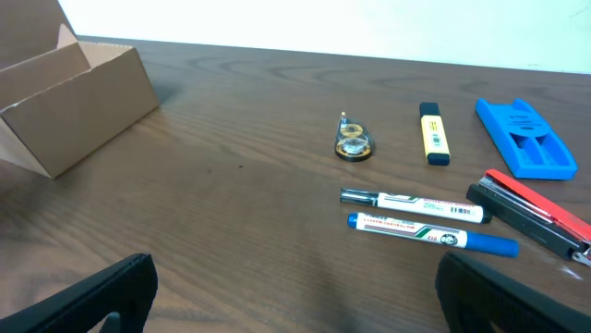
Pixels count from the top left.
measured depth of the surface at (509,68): 51.0 cm.
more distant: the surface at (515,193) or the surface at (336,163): The surface at (336,163).
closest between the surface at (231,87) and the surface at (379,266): The surface at (379,266).
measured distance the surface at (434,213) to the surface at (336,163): 12.3 cm.
